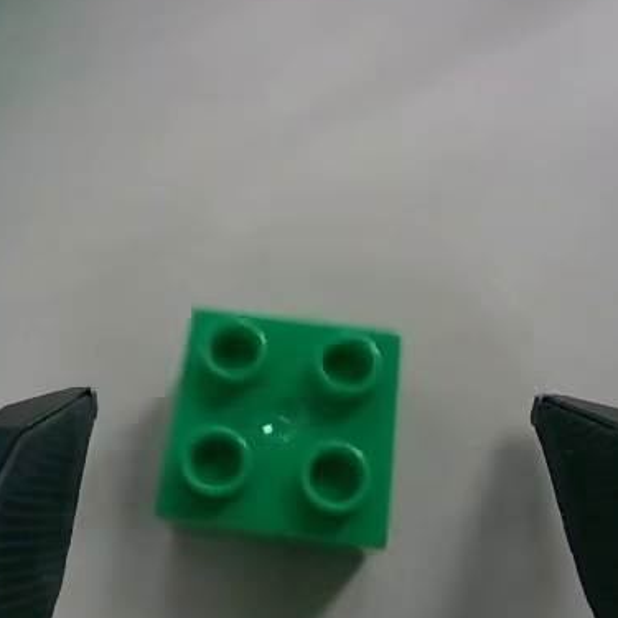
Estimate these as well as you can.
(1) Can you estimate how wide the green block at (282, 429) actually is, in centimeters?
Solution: About 3.2 cm.
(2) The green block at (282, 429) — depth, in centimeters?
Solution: About 9.4 cm.
